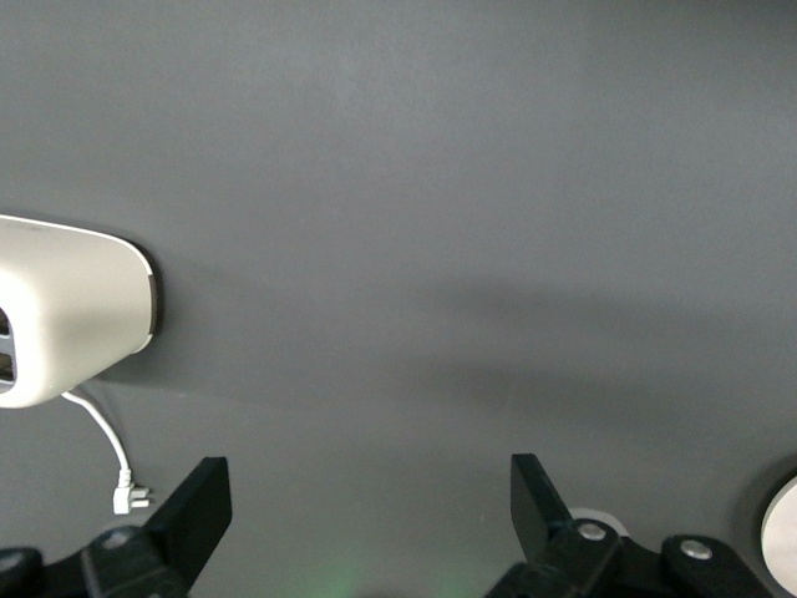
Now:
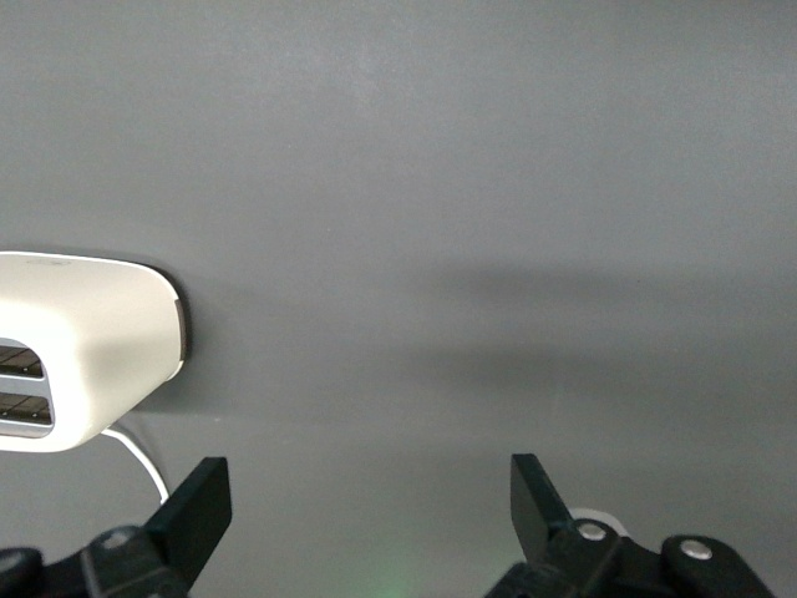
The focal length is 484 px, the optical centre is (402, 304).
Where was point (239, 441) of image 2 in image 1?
[202, 418]
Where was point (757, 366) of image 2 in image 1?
[698, 386]
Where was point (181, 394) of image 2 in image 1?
[146, 367]
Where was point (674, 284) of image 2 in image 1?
[625, 301]
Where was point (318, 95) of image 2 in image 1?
[301, 91]
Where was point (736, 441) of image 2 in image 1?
[674, 456]
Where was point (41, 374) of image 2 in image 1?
[7, 332]
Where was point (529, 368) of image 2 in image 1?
[484, 369]
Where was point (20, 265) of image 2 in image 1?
out of view
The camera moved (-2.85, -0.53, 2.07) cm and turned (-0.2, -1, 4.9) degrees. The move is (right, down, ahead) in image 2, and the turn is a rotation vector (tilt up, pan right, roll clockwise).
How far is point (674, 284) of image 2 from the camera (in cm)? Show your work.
Same point in image 1: (625, 301)
Lens distortion: small
With the camera's turn undone = (625, 301) rotated by (0.2, 1, -4.9) degrees = (634, 280)
Disparity in x = 634 - 674 = -40 px
Pixels from centre = 634 - 402 = 232 px
Depth = (focal length · move right - pixels from centre · move ahead) / disparity = (484 · (-2.85) - 232 · 2.07) / (-40) = (-1379.4 - 480.24) / (-40) = -1859.64 / (-40) = 46.5 cm
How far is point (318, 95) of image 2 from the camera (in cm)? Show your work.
Same point in image 1: (301, 91)
Lens distortion: small
With the camera's turn undone = (301, 91) rotated by (0.2, 1, -4.9) degrees = (292, 99)
Disparity in x = 292 - 318 = -26 px
Pixels from centre = 292 - 402 = -110 px
Depth = (focal length · move right - pixels from centre · move ahead) / disparity = (484 · (-2.85) - (-110) · 2.07) / (-26) = (-1379.4 - (-227.7)) / (-26) = -1151.7 / (-26) = 44.3 cm
